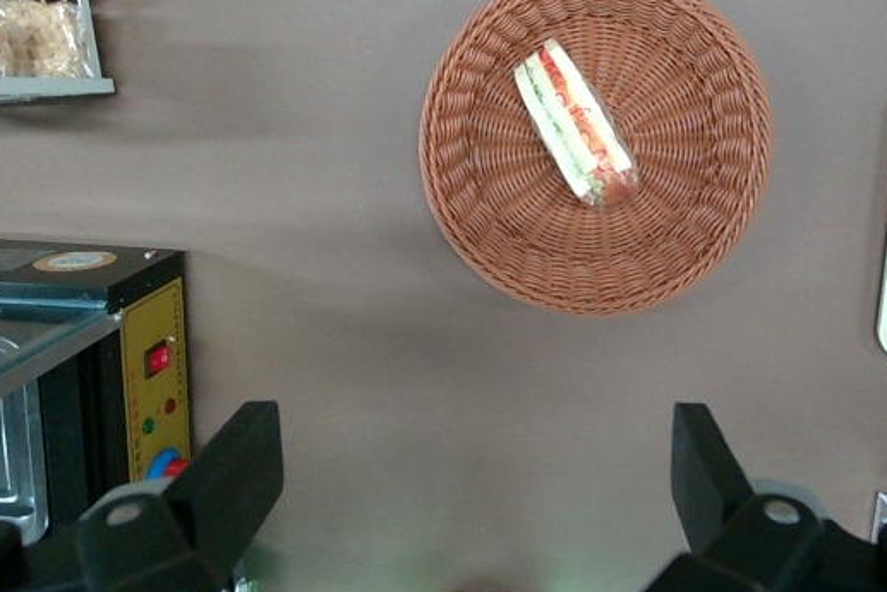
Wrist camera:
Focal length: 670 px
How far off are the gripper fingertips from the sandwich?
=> ~36.6cm
